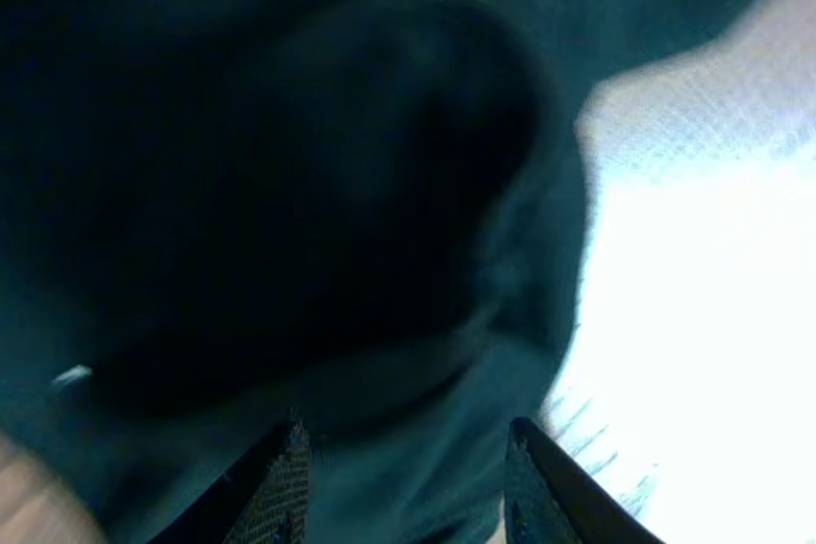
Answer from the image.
Distance between end-effector fingertips and the black garment located at <243, 209>?
124mm.

